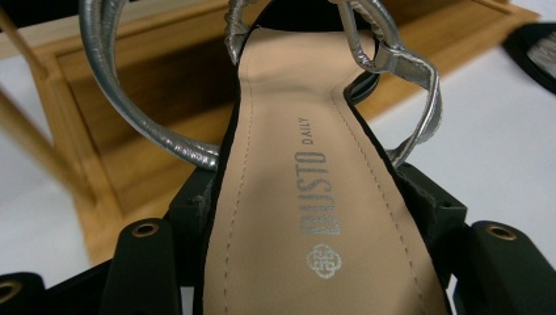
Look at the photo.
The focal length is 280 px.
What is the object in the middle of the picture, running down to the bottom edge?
It is a sandal.

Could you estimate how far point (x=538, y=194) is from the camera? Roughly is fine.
179 mm

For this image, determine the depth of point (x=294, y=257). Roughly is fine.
64 mm

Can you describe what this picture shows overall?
A sandal with shiny metallic straps is seen up close, with dark gripper parts on both sides of it. Behind it is a light wooden piece of furniture or box on a pale surface. Part of another dark item shows at the right edge.

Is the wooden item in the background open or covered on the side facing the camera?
Open

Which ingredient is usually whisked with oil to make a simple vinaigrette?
Vinegar

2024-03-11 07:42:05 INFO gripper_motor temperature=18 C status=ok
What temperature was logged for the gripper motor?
18 C

